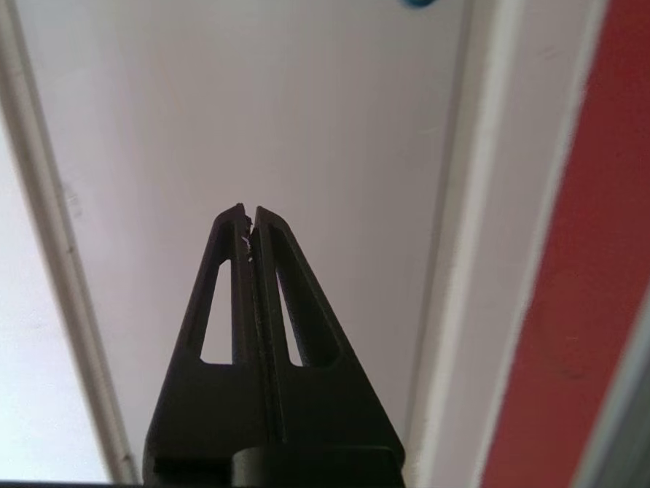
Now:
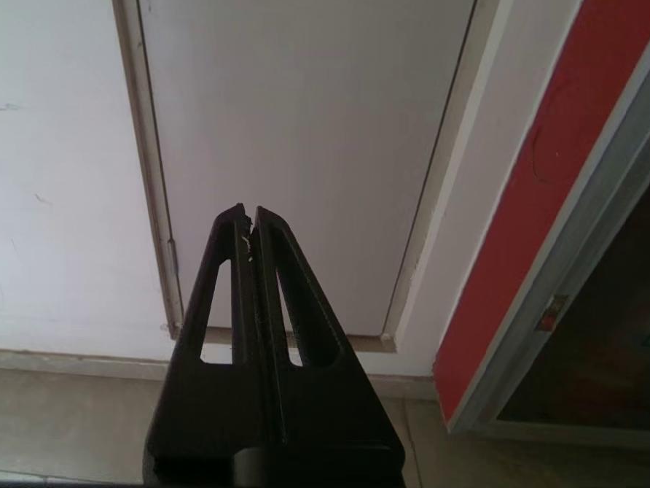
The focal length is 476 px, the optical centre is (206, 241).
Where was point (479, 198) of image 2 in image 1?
[483, 379]
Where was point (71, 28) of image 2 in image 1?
out of view
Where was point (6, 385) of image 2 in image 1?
out of view
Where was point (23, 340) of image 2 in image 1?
out of view
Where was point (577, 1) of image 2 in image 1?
[551, 179]
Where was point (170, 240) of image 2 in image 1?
[127, 455]
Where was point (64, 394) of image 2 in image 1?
out of view
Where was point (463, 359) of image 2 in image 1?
out of view
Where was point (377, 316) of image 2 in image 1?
out of view
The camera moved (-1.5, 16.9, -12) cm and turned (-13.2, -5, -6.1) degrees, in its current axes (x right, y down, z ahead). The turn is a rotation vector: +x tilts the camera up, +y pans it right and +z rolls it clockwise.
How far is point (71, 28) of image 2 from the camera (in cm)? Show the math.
Same point in image 1: out of view, so can't triangulate
Depth by eye ≈ 74.1 cm
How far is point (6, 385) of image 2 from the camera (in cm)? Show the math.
Same point in image 1: out of view, so can't triangulate
Depth by eye ≈ 131.9 cm
